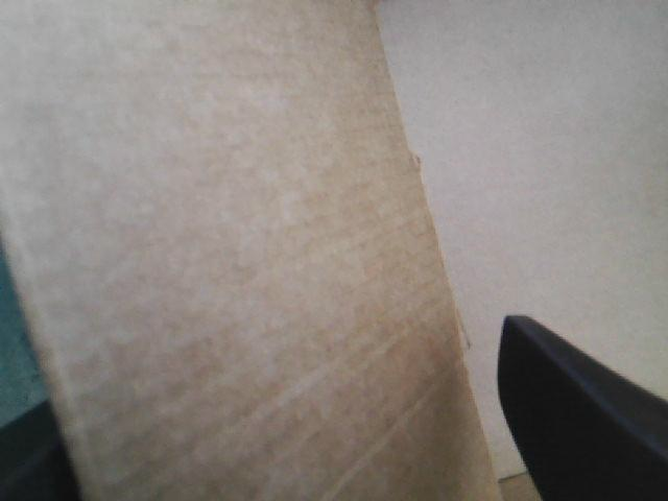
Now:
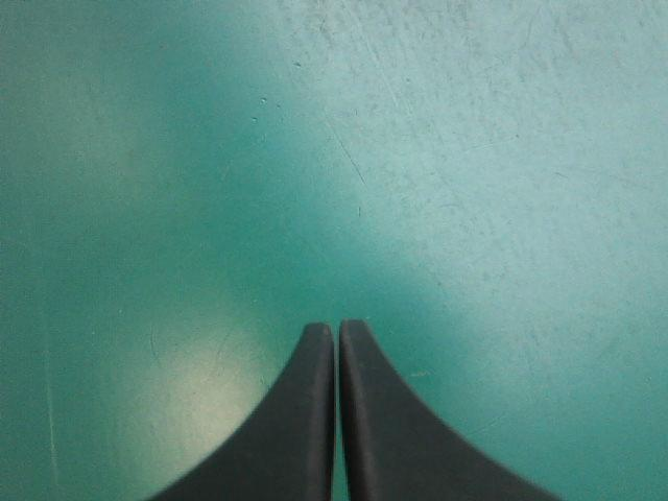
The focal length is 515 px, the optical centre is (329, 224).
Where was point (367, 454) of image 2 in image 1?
on the gripper
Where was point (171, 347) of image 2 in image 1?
out of view
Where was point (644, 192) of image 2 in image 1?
out of view
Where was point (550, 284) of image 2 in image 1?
out of view
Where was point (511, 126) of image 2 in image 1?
out of view
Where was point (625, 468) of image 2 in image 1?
out of view
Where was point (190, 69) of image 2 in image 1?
out of view
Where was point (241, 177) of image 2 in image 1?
out of view
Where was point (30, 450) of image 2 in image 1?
out of view
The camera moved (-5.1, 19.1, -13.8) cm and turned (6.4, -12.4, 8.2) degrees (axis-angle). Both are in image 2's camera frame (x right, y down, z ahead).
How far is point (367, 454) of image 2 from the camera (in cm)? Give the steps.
Match in image 1: it moves with the camera, so can't triangulate
Estimated depth ≈ 6.8 cm
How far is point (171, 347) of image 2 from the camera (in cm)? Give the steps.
Match in image 1: out of view, so can't triangulate
Estimated depth ≈ 32.2 cm
